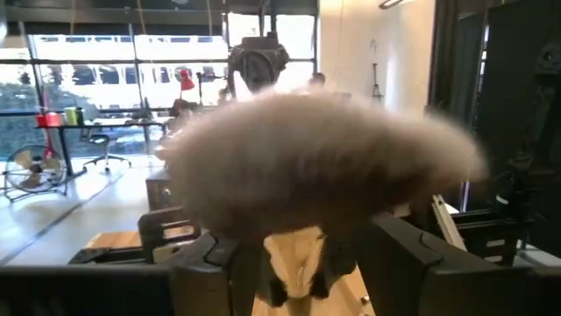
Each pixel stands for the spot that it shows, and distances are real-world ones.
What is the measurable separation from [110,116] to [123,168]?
32.29 inches

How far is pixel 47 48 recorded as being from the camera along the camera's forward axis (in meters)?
3.575

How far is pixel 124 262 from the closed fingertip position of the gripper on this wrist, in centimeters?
57.9

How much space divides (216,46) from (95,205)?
7.981 feet

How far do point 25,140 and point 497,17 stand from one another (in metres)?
4.852

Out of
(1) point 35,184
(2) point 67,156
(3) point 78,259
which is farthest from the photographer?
(2) point 67,156

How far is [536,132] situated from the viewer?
0.614 m

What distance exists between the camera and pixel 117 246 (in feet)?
1.997

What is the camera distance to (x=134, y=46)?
12.109ft

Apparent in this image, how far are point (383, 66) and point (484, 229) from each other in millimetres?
4143

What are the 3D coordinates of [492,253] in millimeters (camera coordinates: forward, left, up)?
(652, -487, -215)

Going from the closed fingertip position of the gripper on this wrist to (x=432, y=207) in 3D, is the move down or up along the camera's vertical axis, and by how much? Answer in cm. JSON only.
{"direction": "down", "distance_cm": 8.4}

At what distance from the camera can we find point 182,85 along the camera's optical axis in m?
3.575

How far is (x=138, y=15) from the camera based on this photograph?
365.5 cm

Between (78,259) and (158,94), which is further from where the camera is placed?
(158,94)

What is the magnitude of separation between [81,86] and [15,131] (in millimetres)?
995

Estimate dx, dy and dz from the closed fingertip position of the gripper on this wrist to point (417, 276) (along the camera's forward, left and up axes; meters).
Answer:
(-0.048, -0.020, -0.006)

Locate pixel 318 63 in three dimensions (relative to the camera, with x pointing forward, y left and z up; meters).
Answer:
(4.281, -0.548, 1.463)

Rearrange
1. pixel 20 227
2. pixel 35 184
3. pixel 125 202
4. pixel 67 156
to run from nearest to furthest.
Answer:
pixel 20 227, pixel 125 202, pixel 35 184, pixel 67 156

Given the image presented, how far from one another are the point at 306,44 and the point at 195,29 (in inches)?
62.75

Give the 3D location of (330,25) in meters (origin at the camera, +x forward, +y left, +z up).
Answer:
(4.172, -0.717, 1.987)

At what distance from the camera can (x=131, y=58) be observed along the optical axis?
3711mm

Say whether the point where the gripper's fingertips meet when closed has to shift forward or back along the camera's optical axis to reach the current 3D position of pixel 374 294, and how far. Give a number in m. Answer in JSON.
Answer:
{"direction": "back", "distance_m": 0.026}

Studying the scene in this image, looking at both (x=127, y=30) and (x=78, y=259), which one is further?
(x=127, y=30)

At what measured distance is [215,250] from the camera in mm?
65

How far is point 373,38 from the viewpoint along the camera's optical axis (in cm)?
423.3

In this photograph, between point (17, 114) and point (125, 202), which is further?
point (17, 114)
